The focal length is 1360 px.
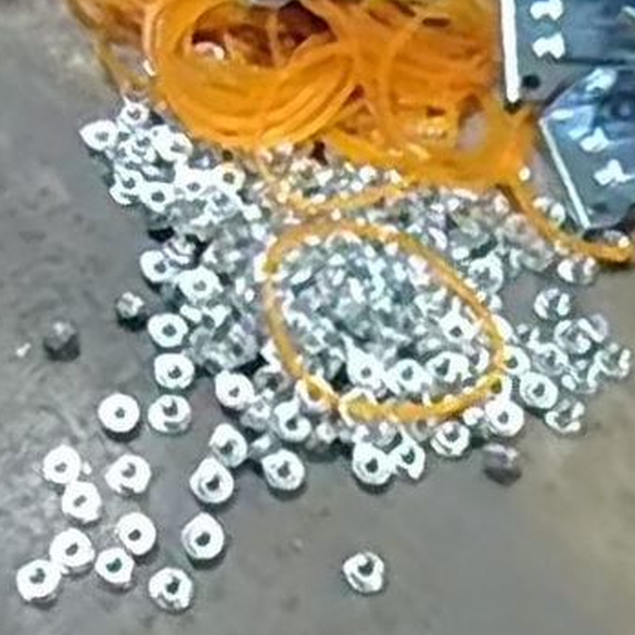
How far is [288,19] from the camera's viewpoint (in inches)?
14.43

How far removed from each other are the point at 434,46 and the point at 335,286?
79 mm

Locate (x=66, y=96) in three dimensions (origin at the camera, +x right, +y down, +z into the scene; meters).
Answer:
(-0.067, -0.059, 0.360)

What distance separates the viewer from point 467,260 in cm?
34.4

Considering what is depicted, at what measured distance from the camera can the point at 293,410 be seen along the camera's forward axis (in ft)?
1.038

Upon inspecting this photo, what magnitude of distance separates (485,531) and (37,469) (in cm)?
10.2

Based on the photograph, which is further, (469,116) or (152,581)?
(469,116)

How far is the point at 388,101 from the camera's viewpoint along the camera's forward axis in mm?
357

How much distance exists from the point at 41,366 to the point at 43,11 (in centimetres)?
11.2

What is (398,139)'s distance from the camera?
0.357m

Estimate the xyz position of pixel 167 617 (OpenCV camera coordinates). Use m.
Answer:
(-0.032, 0.065, 0.294)

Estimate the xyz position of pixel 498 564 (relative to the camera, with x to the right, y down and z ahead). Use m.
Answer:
(0.040, 0.055, 0.309)

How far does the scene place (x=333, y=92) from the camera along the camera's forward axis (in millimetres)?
352

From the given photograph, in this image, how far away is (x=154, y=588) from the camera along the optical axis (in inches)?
11.63

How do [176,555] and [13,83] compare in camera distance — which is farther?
[13,83]

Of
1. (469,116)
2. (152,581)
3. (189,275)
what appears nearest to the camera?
(152,581)

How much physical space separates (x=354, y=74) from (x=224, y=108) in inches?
1.38

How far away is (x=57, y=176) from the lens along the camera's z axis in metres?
0.347

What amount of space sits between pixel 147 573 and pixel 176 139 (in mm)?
114

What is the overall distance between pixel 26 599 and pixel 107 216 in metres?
0.101

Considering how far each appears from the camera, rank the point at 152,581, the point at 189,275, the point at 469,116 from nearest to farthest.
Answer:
the point at 152,581
the point at 189,275
the point at 469,116

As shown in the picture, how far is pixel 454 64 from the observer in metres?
0.368
